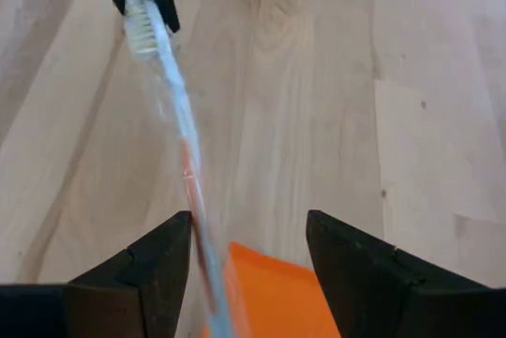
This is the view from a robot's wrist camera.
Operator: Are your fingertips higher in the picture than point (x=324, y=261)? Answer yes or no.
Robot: Yes.
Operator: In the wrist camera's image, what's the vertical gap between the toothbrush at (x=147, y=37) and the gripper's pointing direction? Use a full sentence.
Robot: In the gripper's frame, the toothbrush at (x=147, y=37) sits relative to its pointing line, up or down, at 0.063 meters up.
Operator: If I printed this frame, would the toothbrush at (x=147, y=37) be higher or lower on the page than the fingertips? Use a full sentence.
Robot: In the frame, the toothbrush at (x=147, y=37) appears higher than the fingertips.
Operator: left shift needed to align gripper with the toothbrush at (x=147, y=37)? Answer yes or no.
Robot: yes
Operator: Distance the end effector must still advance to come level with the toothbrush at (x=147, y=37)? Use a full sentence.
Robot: Looking down the gripper's axis, the fingertips are behind the toothbrush at (x=147, y=37) by 0.031 meters.
